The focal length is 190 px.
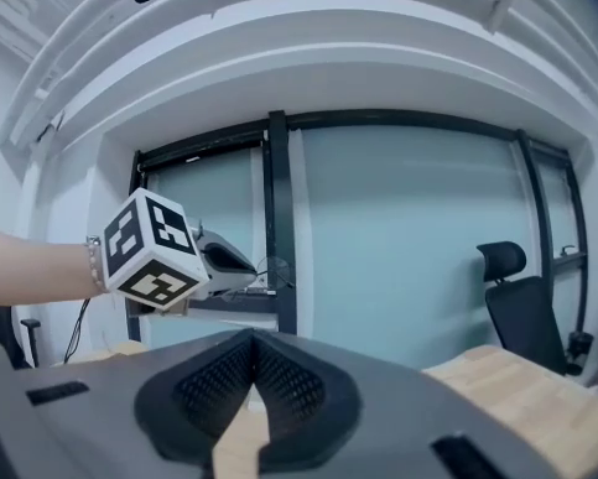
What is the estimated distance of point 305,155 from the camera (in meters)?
0.889

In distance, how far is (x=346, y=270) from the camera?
83.1 cm

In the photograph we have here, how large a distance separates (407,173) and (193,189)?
111.2 centimetres

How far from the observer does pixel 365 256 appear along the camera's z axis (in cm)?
83.3

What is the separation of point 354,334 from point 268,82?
3.752ft

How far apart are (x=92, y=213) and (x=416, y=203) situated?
62.17 inches

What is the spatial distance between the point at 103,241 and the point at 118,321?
1081 mm

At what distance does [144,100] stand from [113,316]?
3.780 ft

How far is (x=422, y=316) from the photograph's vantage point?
79.0 cm

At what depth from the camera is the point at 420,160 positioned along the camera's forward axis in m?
0.860

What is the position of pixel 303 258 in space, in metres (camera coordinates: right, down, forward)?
(0.023, 0.083, 0.840)

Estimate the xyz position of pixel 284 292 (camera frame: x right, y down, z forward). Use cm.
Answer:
(-5.6, 21.3, 72.7)

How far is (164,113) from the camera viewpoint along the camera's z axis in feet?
2.091

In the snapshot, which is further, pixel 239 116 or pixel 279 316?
pixel 239 116

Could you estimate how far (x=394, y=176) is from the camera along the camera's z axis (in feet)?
2.816

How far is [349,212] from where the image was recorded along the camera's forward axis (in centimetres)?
85.4

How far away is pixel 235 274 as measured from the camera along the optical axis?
238 mm

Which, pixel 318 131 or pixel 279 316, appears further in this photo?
pixel 318 131

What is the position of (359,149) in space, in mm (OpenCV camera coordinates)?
(311, -443, 880)

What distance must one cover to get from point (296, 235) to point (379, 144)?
0.627 metres
